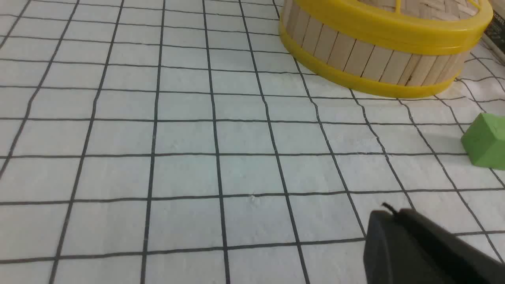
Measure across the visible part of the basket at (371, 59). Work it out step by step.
Real span ≈ 18.9 cm
Edge pixels: (286, 49), (472, 49)
Span in pixels = 472 − 286 = 186 px
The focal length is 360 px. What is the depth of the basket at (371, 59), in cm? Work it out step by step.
Depth = focal length × real span ÷ span in pixels = 360 × 18.9 ÷ 186 = 36.6 cm
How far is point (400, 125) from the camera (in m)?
0.343
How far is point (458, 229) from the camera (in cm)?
26.4
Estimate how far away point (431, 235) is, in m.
0.097
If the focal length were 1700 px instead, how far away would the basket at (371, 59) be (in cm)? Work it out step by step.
Depth = focal length × real span ÷ span in pixels = 1700 × 18.9 ÷ 186 = 172.7 cm
